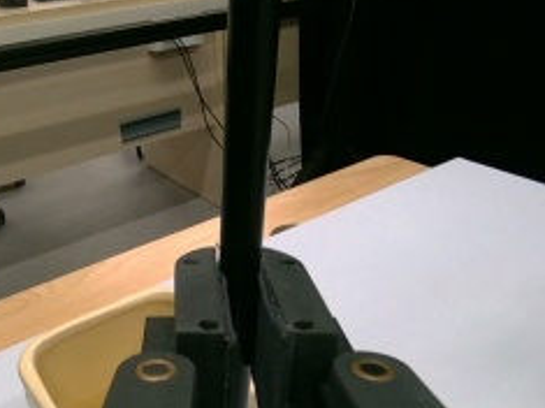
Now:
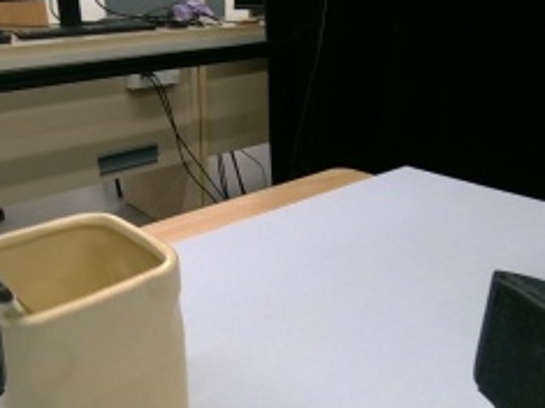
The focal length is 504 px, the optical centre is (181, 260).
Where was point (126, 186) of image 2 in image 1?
[147, 150]
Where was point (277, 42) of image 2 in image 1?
[309, 0]
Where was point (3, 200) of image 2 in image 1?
[26, 172]
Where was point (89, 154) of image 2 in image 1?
[110, 121]
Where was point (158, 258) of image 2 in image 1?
hidden
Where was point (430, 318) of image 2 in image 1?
[502, 358]
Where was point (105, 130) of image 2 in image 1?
[127, 96]
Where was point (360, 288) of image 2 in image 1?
[424, 318]
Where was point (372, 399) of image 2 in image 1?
out of view
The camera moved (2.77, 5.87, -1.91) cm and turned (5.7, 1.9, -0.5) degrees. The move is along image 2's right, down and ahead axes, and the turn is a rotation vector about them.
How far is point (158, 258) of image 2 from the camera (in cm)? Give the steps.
Match in image 1: hidden, so can't triangulate
Depth ~ 21.2 cm
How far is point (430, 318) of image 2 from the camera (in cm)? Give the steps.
Match in image 1: (502, 358)
Lens distortion: small
Without the rotation = (502, 358) rotated by (-5.7, -1.9, 0.5) degrees = (485, 411)
Parallax in y = 411 - 318 = 93 px
Pixels from centre = 411 - 260 = 151 px
Depth = (focal length * move down - pixels from centre * move ahead) / parallax = (504 * 5.87 - 151 * (-1.91)) / 93 = (2958.48 - (-288.41)) / 93 = 3246.89 / 93 = 34.9 cm
